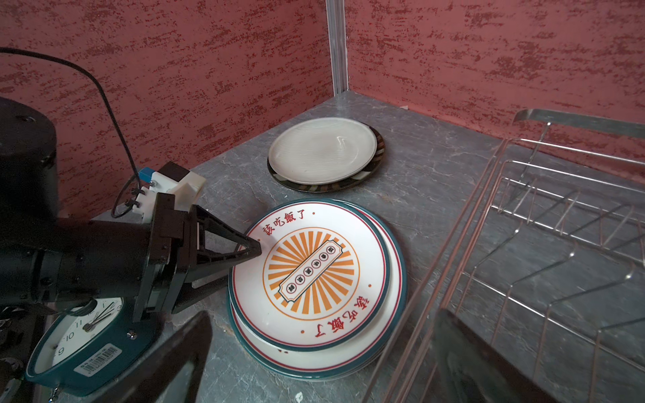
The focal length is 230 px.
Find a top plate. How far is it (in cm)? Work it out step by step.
Location: (326, 148)
Opposite edges: (268, 160), (376, 142)
Size in pixels = sqrt((376 - 268)**2 + (160 - 142)**2) = 109 px
Actual size ~ 20.2 cm
Depth = focal length * actual size / size in pixels = 230 * 20.2 / 109 = 42.6 cm
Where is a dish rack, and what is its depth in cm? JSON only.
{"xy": [536, 270], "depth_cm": 25.4}
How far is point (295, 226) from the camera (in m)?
0.31
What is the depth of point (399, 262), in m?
0.25
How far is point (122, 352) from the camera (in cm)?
23.2
